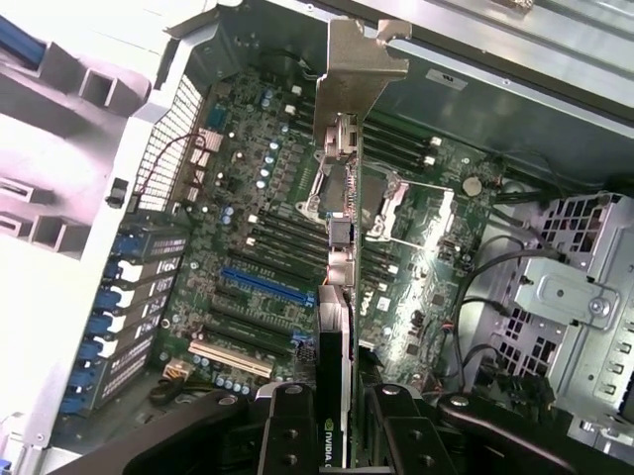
[request] Guess how far the spot at (447, 24) is from the lens. Reply in plain English.
[reply] About 0.425 meters.
[request] Of the spot at (523, 354) and the spot at (351, 122), which lies nearer to the camera? Reply in plain English.
[reply] It looks like the spot at (351, 122) is nearer.
[request] Distance of the spot at (272, 245) from the lens? Reply in plain English.
[reply] It's roughly 0.398 meters from the lens.
